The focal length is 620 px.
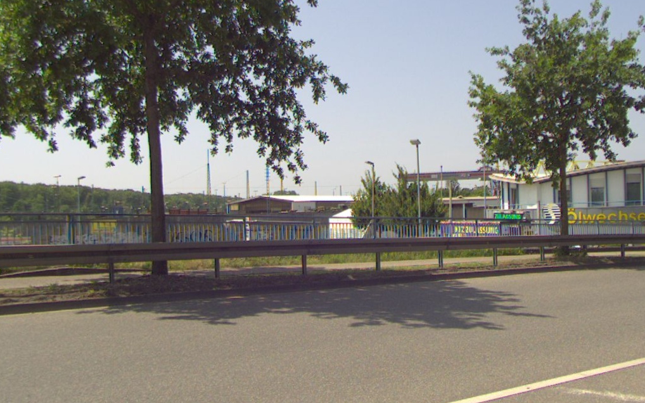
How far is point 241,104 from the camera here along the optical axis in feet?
44.9

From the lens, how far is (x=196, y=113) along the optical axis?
36.8 ft

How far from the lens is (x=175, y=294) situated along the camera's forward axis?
401 inches

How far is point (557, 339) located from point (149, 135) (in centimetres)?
747

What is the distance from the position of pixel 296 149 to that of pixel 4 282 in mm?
6334

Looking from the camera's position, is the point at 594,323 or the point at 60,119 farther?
the point at 60,119

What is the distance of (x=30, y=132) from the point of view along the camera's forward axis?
39.2 ft

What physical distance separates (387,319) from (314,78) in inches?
265

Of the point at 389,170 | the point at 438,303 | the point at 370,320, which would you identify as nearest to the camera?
the point at 370,320

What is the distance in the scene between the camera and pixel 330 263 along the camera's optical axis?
15.3 meters

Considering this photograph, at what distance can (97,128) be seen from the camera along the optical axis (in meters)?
13.4

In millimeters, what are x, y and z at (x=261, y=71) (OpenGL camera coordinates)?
(-1298, 2636, -13302)

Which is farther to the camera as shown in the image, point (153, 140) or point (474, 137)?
point (474, 137)

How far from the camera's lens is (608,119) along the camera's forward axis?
62.1ft

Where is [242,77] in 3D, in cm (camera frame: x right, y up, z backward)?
(-172, 254, -1339)

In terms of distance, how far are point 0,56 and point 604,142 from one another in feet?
56.0

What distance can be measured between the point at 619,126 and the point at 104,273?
15269 mm

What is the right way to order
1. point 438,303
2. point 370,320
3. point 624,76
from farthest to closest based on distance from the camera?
point 624,76, point 438,303, point 370,320

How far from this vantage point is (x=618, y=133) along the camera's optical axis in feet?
65.0

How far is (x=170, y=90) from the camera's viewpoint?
14.5 metres

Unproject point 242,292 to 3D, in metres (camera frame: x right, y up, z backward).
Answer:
(-1.37, -1.49, -10.64)

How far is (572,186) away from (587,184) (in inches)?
37.9
